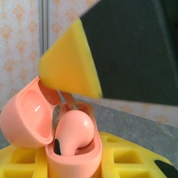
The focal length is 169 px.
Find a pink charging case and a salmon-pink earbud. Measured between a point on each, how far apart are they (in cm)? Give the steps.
Pink charging case: at (73, 163), depth ≈ 5.4 cm
Salmon-pink earbud: at (72, 131), depth ≈ 5.9 cm
Difference across the image ≈ 0.9 cm
Depth difference = 5.9 - 5.4 = 0.5 cm
Straight-line distance = √(difference across the image² + depth difference²) = √(0.9² + 0.5²) = 1.0 cm
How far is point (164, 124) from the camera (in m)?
0.613
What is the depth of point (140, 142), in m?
0.532
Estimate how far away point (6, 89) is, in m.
0.641
